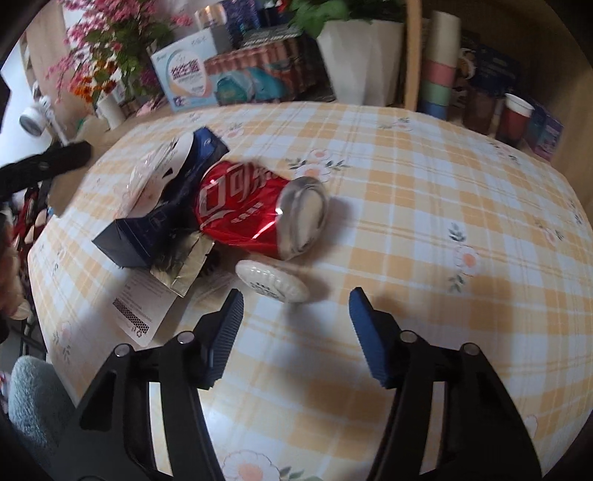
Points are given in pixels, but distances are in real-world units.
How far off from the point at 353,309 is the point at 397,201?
0.434 feet

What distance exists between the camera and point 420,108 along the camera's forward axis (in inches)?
13.04

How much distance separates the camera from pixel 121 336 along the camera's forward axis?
149 mm

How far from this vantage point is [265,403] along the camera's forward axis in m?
0.116

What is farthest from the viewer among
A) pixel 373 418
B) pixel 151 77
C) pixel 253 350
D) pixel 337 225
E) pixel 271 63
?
pixel 151 77

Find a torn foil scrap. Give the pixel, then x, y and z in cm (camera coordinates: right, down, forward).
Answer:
(185, 268), at (-8.1, 2.3, 15.2)

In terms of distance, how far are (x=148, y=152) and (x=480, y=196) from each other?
21.56 inches

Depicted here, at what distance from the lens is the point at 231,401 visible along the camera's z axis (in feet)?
0.387

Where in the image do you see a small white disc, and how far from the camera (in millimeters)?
(272, 282), 135 millimeters

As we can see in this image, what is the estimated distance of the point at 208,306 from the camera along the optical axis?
0.162 metres

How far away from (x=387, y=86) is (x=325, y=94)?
0.159 metres

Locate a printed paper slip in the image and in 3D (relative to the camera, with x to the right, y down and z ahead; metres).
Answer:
[148,307], at (-0.119, 0.057, 0.149)

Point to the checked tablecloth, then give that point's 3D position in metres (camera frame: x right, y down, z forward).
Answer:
(408, 207), at (0.104, -0.028, 0.195)

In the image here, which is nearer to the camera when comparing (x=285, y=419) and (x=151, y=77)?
(x=285, y=419)

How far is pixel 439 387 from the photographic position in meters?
0.104

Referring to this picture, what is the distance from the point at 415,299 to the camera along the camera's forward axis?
145 mm

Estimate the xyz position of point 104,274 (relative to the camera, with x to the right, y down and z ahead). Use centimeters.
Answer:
(-22.7, 4.4, 19.5)

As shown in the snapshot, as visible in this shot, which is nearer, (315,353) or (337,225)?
(315,353)

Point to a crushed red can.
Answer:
(256,215)

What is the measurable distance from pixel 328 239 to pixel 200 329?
0.128 metres

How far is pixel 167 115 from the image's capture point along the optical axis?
23.96 inches

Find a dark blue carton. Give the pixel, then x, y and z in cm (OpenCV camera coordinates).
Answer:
[148, 237], at (-10.7, 0.0, 14.0)

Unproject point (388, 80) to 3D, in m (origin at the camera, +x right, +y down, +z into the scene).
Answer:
(0.169, -0.292, 0.327)
